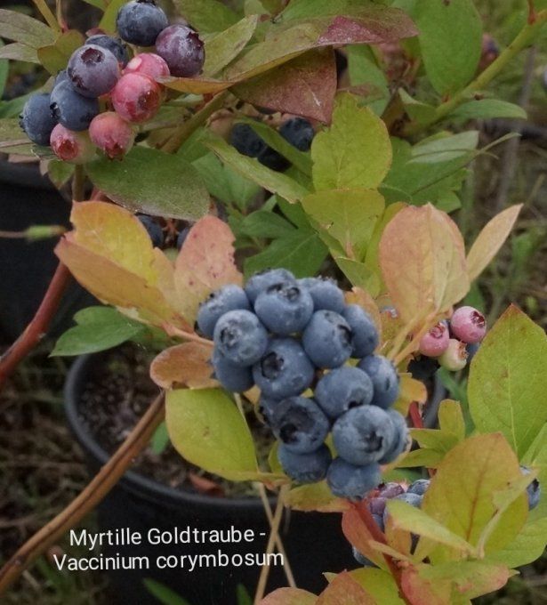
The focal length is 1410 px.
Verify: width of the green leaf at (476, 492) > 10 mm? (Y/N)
Y.
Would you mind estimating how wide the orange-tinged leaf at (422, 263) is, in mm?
Maybe 23 mm.
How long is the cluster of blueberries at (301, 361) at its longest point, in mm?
It's 62 mm long.
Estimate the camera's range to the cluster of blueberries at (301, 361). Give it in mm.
Approximately 353 mm.
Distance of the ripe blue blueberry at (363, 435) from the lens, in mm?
Looks like 354 mm.
